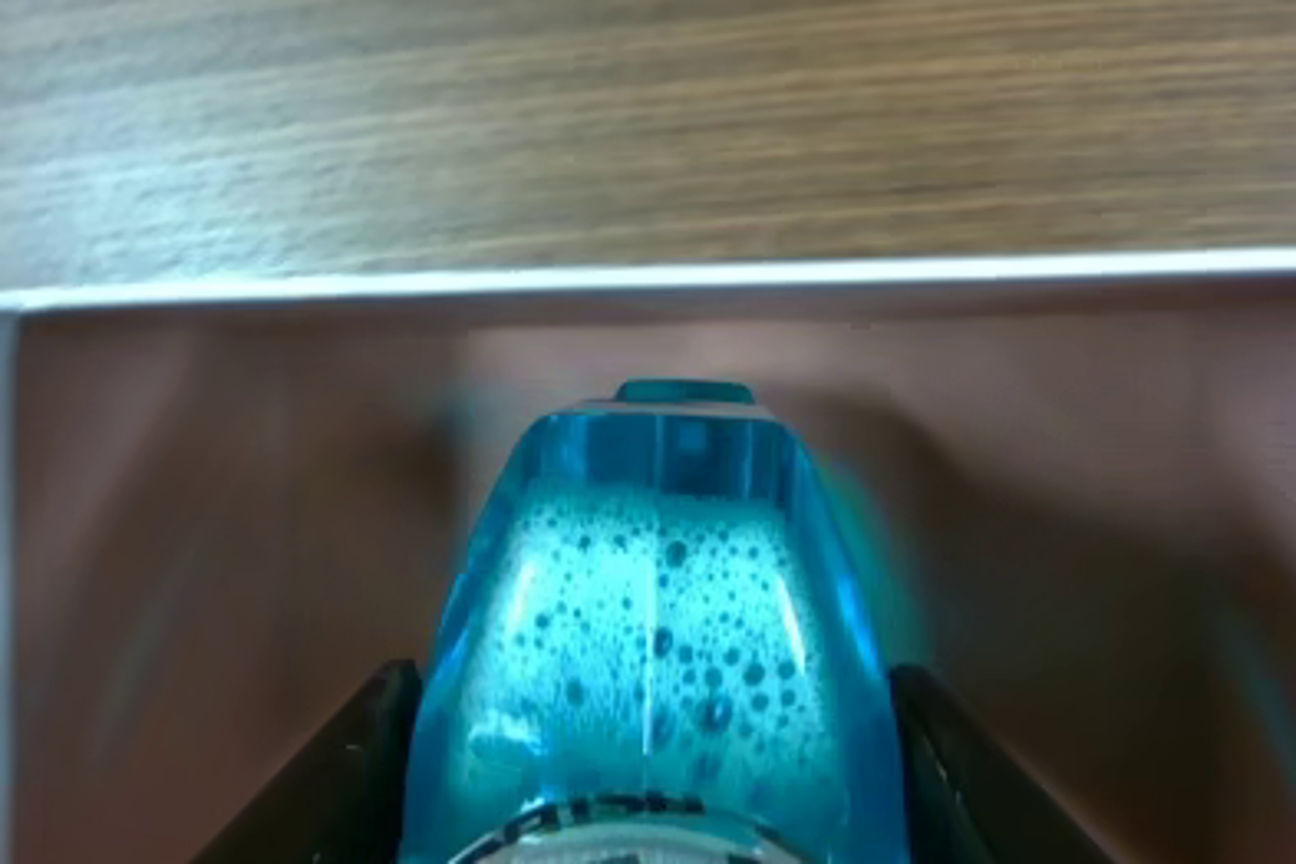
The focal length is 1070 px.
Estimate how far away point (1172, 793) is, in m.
0.20
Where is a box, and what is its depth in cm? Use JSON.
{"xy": [272, 568], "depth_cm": 23.0}
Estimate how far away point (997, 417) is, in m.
0.21
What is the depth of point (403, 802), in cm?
7.5
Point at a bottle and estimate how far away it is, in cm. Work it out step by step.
Location: (654, 753)
Edges: (436, 648), (875, 648)
Span in pixels = 875 - 436 = 439 px
Actual span ~ 3.5 cm
Depth = focal length * actual span / span in pixels = 1070 * 3.5 / 439 = 8.5 cm
